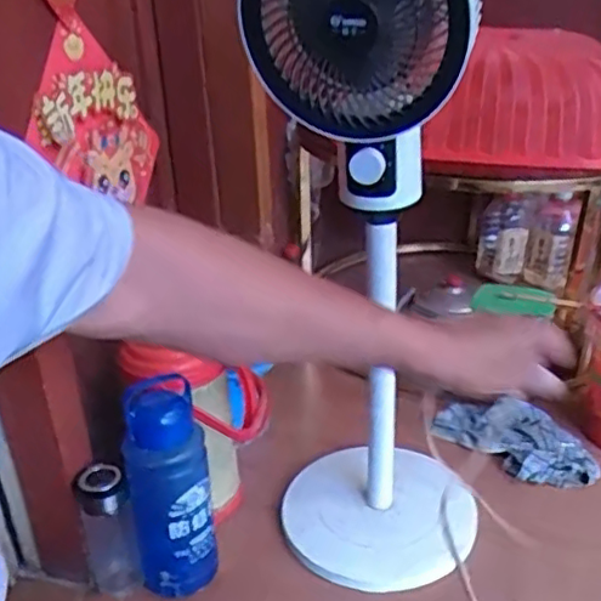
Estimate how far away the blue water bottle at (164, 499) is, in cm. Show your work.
Edge pixels: (154, 376), (184, 597)
Actual size ~ 29.4 cm
Size in the image = sqrt((184 - 154)**2 + (597 - 376)**2) = 223 px
Focal length ~ 710 px
Depth = focal length * actual size / size in the image = 710 * 29.4 / 223 = 93.6 cm
